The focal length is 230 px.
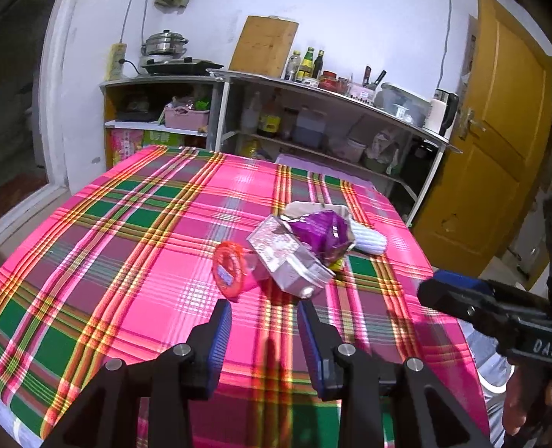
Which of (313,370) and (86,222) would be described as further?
(86,222)

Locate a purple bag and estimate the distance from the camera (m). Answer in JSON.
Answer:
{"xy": [323, 231], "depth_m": 0.187}

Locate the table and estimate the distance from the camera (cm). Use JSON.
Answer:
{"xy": [117, 225], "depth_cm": 24.0}

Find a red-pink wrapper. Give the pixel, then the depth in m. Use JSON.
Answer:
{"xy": [228, 268], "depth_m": 0.191}

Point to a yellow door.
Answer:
[496, 150]

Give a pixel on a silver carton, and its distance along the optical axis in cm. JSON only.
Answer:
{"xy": [288, 261], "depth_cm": 19.0}

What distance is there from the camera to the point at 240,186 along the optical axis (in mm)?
389

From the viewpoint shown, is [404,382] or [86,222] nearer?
[404,382]

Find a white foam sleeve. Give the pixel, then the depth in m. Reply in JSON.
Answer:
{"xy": [367, 238], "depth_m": 0.295}

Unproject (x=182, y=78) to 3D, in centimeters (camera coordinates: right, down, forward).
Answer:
(-40.6, -66.4, 83.7)

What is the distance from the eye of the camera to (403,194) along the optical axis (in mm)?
1220

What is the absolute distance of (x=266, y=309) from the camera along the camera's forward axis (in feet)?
0.65

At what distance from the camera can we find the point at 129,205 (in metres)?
0.28

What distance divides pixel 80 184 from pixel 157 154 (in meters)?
0.98

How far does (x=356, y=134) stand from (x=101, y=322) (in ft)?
4.81

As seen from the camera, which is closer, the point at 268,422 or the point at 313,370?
the point at 313,370

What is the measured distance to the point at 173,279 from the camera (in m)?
0.20

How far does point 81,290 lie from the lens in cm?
15.4

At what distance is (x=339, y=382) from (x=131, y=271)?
8.21 inches

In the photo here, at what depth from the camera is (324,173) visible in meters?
1.15

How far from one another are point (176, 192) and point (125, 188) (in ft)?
0.29

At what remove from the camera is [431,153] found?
1170 millimetres

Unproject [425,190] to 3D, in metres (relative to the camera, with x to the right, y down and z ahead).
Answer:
(0.717, -0.174, 0.952)
